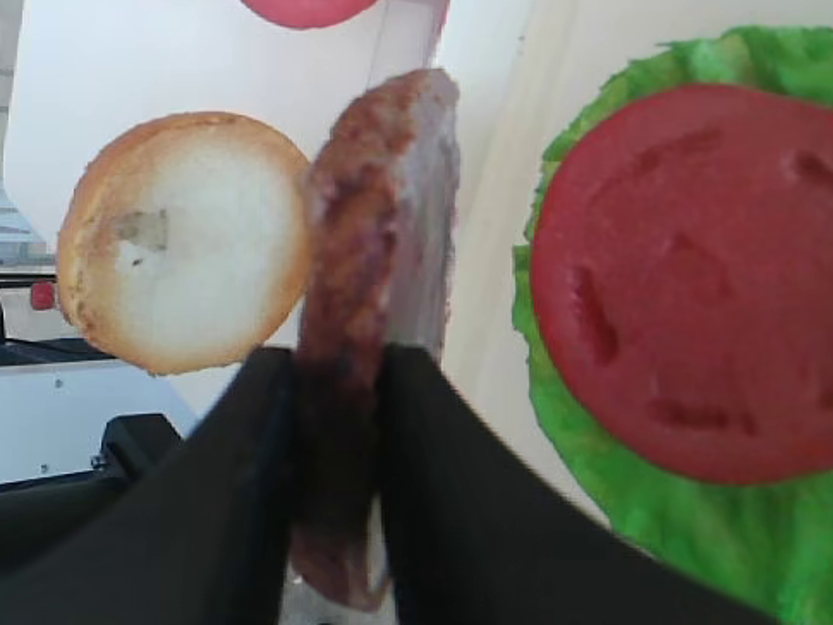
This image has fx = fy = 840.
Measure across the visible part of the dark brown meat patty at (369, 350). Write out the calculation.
Physical size ≈ 7.9 cm
Opposite edges: (350, 605), (391, 78)
Size in pixels = √((391 - 350)² + (605 - 78)²) = 529 px
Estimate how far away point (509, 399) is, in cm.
24.9
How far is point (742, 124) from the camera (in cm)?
16.6
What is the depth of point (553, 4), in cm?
24.1
